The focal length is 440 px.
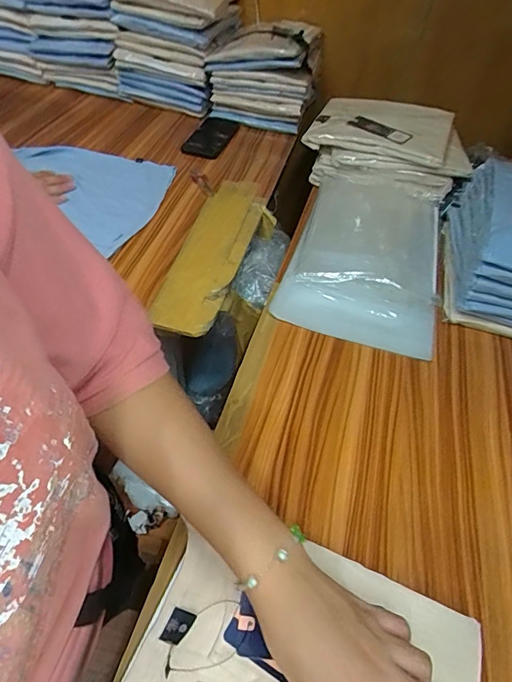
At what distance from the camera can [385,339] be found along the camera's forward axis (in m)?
0.642

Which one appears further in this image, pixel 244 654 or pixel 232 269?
pixel 232 269

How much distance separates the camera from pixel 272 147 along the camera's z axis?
1.033m

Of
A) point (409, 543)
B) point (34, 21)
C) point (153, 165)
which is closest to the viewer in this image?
point (409, 543)

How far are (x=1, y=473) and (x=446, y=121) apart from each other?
95.8 centimetres

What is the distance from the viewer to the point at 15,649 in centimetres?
19.3

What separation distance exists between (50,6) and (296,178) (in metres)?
0.689

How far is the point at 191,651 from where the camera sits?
1.109ft

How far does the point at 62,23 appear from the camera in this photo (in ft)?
3.294

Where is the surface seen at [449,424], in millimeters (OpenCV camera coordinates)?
(237, 103, 536)

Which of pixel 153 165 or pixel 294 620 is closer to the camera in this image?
pixel 294 620

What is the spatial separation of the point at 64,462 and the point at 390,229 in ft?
2.113

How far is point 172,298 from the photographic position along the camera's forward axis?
0.644 m

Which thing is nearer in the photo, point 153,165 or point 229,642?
point 229,642

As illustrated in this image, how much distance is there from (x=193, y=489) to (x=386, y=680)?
173mm

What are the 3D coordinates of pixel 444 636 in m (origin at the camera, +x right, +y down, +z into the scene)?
(0.152, 0.239, 0.353)

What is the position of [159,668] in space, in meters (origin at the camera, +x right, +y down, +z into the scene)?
(-0.074, 0.250, 0.333)

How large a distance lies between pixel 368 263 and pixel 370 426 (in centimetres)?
24.6

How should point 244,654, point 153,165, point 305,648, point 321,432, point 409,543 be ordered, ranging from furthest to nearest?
point 153,165 → point 321,432 → point 409,543 → point 244,654 → point 305,648

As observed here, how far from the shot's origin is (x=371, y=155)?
31.76 inches

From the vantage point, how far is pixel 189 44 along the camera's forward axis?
96.5 cm

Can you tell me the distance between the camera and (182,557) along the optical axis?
1.284ft

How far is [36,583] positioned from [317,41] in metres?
1.156
